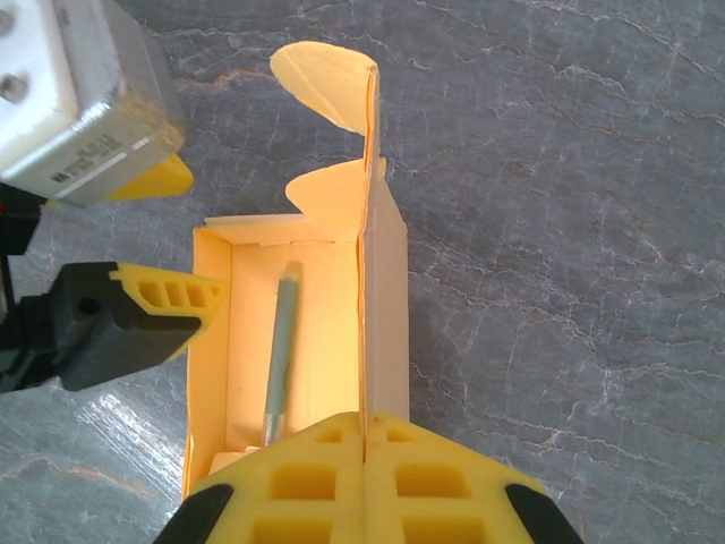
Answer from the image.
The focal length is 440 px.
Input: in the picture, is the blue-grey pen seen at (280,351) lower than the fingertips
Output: No.
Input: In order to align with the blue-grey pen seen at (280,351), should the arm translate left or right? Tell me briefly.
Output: Hmm, left.
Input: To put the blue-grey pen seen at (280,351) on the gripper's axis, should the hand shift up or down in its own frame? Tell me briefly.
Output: Shift down.
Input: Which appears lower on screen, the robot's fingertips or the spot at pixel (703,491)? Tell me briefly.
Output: In the image, the spot at pixel (703,491) appears lower than the robot's fingertips.
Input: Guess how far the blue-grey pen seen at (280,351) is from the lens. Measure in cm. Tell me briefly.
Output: Roughly 25.7 centimeters.
